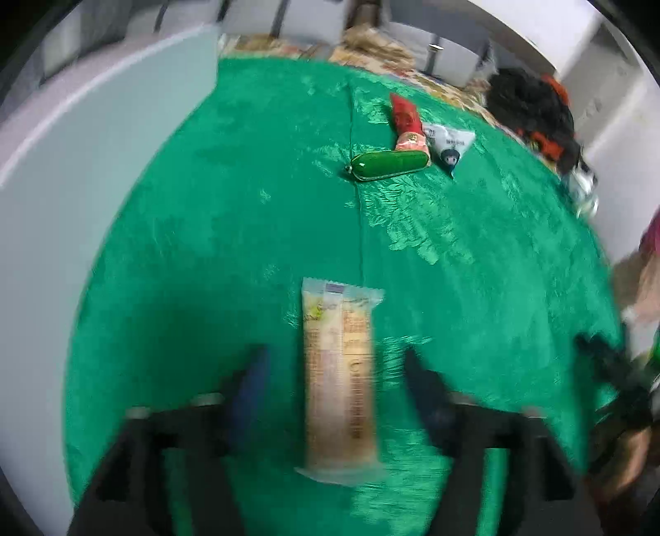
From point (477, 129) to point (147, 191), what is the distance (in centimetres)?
54.6

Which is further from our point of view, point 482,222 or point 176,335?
point 482,222

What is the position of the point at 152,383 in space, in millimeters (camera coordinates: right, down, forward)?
(-96, 53, 102)

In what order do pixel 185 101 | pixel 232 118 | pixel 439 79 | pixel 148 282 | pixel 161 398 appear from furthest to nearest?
1. pixel 439 79
2. pixel 232 118
3. pixel 185 101
4. pixel 148 282
5. pixel 161 398

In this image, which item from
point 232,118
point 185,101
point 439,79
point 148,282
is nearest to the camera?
point 148,282

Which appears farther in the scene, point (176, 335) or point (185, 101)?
point (185, 101)

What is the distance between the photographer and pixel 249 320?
13.3 cm

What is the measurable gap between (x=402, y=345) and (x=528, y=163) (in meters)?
0.58

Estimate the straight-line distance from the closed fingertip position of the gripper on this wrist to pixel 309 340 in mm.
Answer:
13

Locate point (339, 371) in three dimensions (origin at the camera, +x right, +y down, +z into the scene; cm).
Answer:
(0.3, 4.6, 12.6)

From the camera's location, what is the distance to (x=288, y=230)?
165 millimetres

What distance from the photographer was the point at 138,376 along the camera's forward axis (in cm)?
10.1

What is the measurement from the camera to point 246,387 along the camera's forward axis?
85 mm

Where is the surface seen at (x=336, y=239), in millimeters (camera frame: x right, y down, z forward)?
(2, -29, 170)

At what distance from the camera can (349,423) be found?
115mm

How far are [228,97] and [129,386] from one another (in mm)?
323

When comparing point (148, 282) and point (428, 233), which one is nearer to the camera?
point (148, 282)

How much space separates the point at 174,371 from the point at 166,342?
1.7cm

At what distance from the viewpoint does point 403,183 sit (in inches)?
8.59

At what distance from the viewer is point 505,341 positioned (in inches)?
6.56

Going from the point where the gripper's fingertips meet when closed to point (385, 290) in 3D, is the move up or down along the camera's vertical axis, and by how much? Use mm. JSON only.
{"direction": "up", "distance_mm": 30}

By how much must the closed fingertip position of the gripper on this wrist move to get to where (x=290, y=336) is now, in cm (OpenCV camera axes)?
(-2.3, -0.6, 0.4)

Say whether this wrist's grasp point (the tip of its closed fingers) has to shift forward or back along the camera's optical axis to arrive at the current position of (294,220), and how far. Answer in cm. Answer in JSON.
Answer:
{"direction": "forward", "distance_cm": 3.9}

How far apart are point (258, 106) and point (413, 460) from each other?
357mm

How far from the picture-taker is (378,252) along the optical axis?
173 mm

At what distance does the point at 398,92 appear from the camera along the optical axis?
0.35m

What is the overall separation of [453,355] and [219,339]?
0.14 metres
